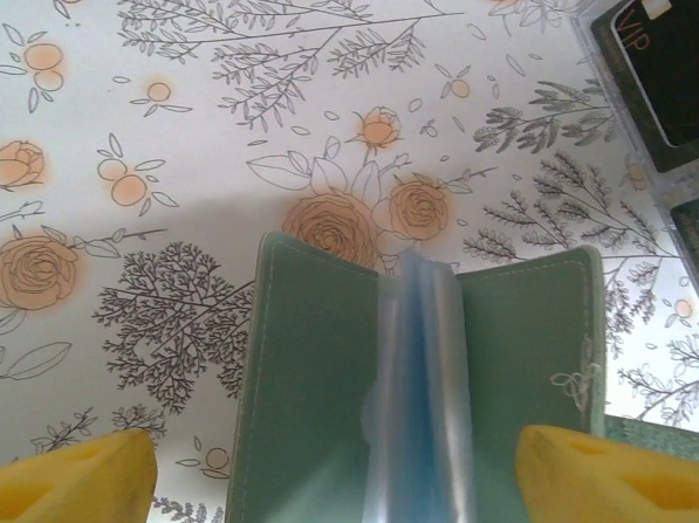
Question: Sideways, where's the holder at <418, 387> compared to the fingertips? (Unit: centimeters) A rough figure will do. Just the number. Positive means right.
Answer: 2

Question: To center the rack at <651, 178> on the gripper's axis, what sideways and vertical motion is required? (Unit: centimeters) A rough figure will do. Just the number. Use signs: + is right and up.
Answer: (16, 2)

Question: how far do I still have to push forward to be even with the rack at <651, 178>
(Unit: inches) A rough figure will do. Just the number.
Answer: 6

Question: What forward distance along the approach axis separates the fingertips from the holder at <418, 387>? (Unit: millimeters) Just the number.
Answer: 32

